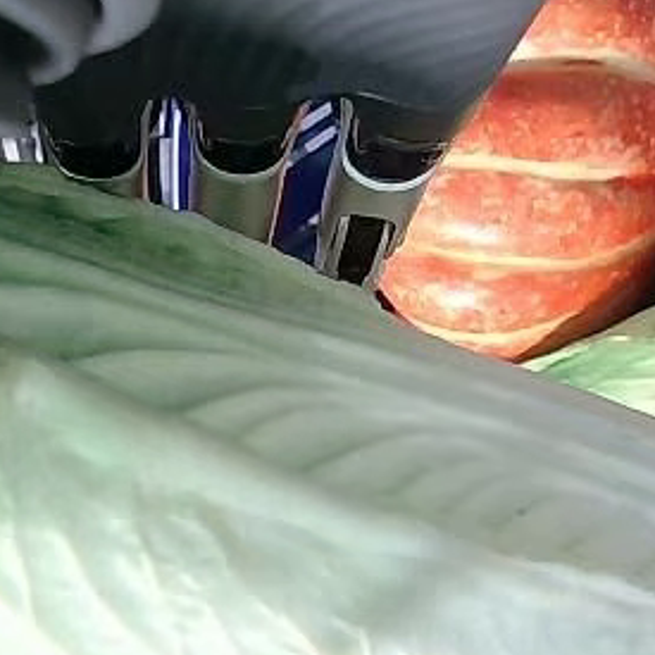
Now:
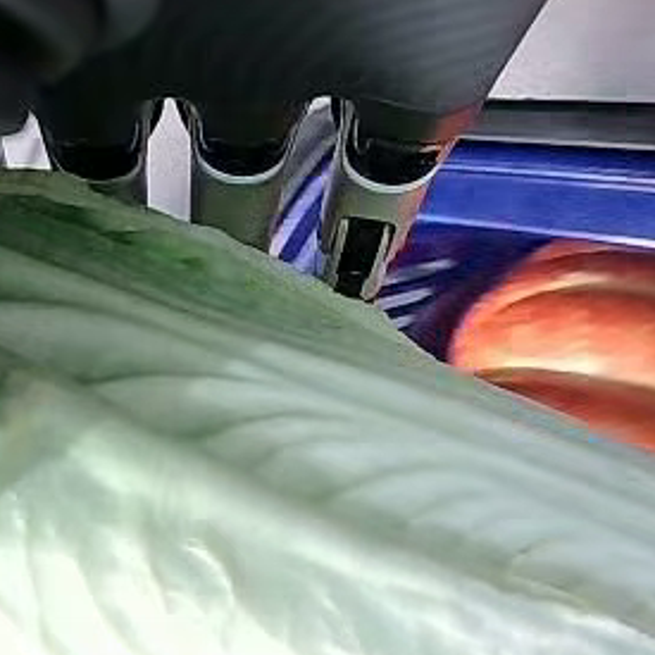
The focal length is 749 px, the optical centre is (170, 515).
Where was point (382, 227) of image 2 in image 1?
on the gripper
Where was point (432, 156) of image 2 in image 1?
on the gripper
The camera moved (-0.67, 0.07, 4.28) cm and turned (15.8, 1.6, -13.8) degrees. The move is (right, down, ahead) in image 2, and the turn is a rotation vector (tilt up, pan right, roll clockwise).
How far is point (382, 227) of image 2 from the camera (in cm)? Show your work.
Match in image 1: it moves with the camera, so can't triangulate
Depth ≈ 13.9 cm
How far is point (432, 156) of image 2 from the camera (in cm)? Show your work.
Match in image 1: it moves with the camera, so can't triangulate
Depth ≈ 12.1 cm
